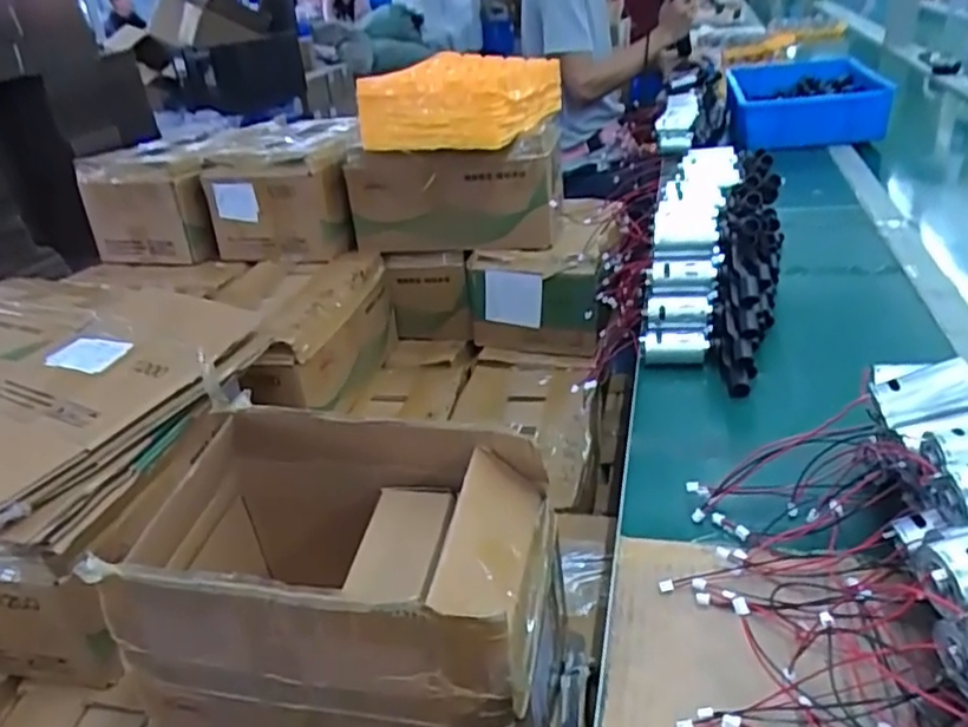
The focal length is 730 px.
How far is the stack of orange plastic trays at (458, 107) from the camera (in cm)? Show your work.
Edge pixels: (356, 102), (562, 100)
Physical size ≈ 34.1 cm
Size in the image = √((562 − 356)² + (102 − 100)²) = 206 px
Distance = focal length × physical size / size in the image = 730 × 34.1 / 206 = 120.8 cm
